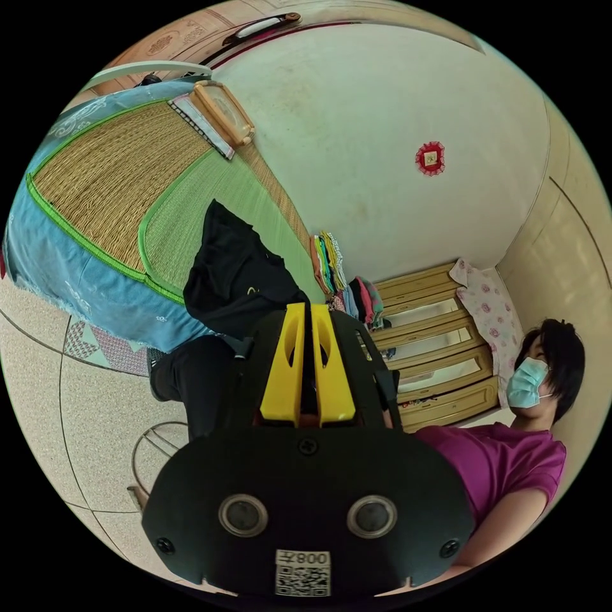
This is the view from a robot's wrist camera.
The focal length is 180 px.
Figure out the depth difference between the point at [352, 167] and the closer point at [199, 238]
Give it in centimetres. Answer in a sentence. The additional distance from the camera to the point at [352, 167], beyond the point at [199, 238], is 62 cm.
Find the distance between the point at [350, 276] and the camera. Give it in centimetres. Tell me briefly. The scene depth at the point at [350, 276] is 233 cm.
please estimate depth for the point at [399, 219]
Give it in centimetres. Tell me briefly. The scene depth at the point at [399, 219] is 146 cm.
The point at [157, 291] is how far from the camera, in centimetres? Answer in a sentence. The camera is separated from the point at [157, 291] by 27 cm.
